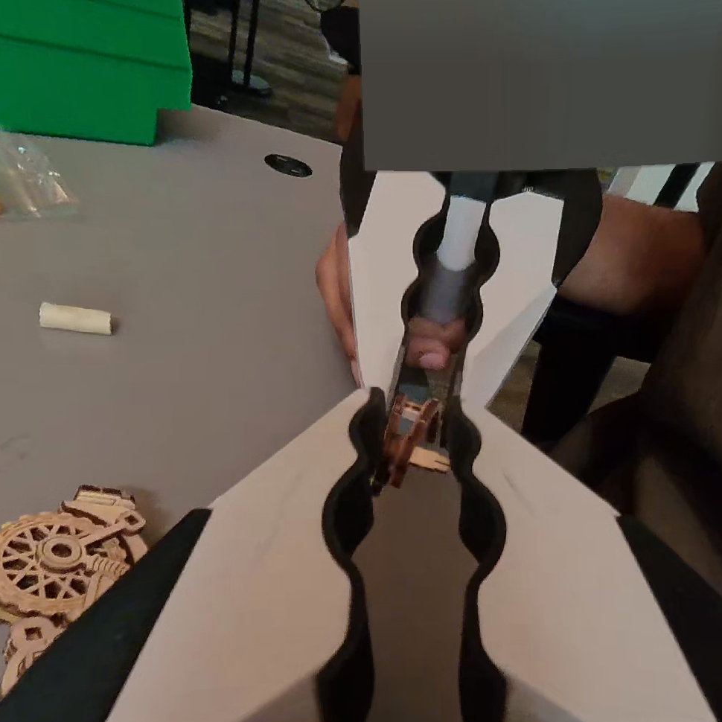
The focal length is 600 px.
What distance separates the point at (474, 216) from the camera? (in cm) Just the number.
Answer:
23.8
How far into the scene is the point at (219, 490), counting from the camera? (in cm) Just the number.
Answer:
21.8
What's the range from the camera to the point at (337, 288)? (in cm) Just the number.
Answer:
25.8
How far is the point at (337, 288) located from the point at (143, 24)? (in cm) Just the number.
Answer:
22.9
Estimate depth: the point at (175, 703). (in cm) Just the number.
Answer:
6.4
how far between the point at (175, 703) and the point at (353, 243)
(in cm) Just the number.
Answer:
15.4
